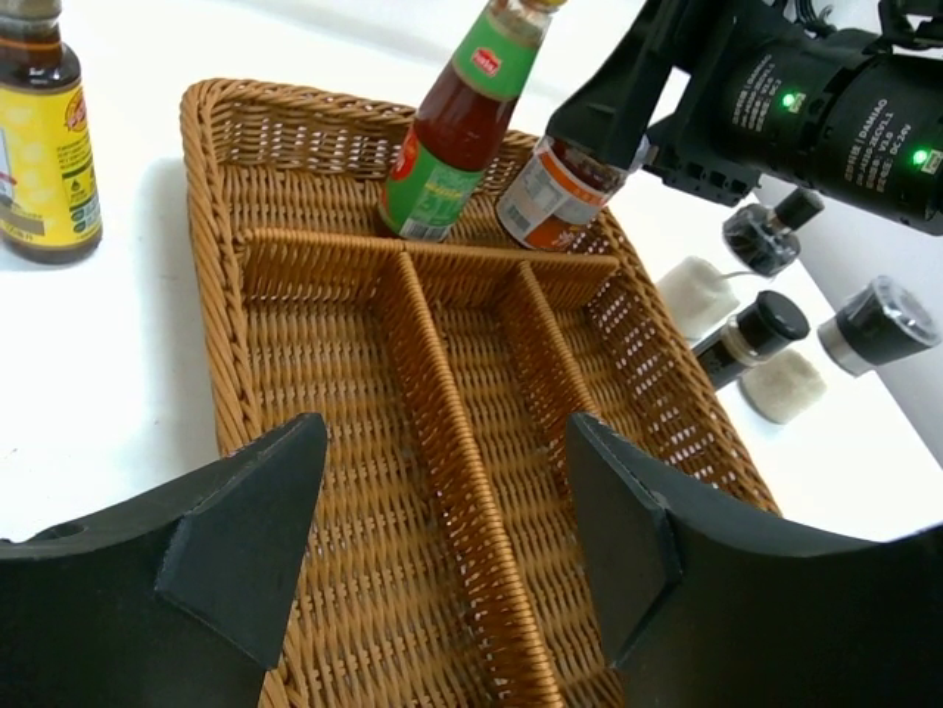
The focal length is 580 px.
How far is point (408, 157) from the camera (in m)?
0.34
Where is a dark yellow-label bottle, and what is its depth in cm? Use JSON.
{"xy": [44, 148], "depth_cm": 23.8}
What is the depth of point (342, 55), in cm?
51.1
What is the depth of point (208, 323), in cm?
24.3
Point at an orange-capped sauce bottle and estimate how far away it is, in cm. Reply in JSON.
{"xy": [454, 140], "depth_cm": 31.9}
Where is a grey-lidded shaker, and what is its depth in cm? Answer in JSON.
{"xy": [880, 326], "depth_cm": 40.5}
